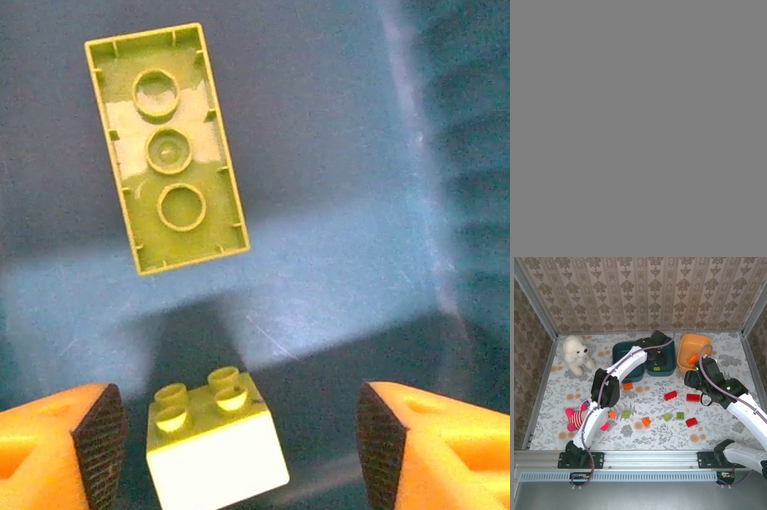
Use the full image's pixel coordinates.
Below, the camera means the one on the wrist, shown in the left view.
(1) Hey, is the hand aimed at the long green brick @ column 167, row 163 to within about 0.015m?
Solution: No.
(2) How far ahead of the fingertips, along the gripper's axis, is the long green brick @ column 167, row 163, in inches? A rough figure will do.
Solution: 2
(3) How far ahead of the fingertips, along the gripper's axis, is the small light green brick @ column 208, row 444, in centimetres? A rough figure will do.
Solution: 1
